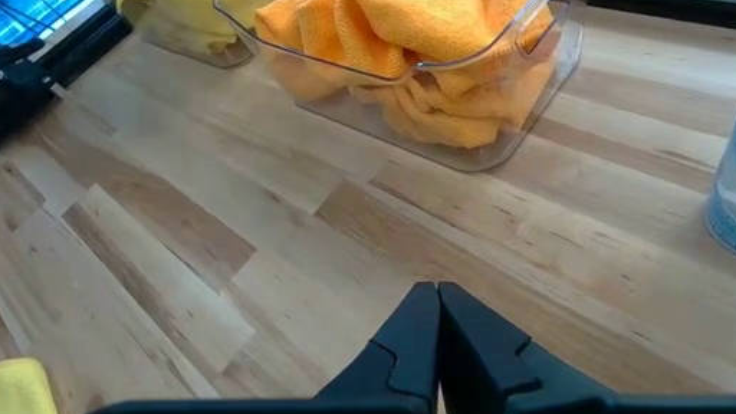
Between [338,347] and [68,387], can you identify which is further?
[68,387]

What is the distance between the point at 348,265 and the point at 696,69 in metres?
0.279

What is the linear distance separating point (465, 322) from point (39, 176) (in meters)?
0.590

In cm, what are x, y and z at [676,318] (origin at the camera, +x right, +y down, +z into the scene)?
(16.2, 5.9, 23.3)

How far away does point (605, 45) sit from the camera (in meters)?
0.355

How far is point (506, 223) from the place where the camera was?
29.9 centimetres

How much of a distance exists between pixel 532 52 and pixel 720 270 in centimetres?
16.1

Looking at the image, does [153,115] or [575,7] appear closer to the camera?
[575,7]

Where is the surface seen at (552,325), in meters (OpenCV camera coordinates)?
(0.104, 0.066, 0.253)

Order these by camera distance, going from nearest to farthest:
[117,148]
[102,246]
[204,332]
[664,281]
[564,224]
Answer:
[664,281]
[564,224]
[204,332]
[102,246]
[117,148]

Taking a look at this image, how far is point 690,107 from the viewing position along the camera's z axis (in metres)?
0.299

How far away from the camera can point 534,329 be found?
0.255m

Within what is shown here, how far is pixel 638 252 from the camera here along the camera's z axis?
25.9cm

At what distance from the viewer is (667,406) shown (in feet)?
0.110

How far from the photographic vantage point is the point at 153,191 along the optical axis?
0.446 meters

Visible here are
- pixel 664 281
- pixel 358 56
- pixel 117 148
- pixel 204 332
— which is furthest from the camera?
pixel 117 148

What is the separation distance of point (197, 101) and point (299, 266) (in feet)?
0.868

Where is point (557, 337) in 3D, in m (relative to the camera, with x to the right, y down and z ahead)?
(0.104, 0.072, 0.249)

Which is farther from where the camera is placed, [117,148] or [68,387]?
[117,148]

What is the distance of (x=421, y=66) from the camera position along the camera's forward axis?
0.251 metres

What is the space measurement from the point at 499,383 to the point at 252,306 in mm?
293

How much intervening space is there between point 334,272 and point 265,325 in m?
0.059

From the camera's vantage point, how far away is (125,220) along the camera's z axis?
0.437 m
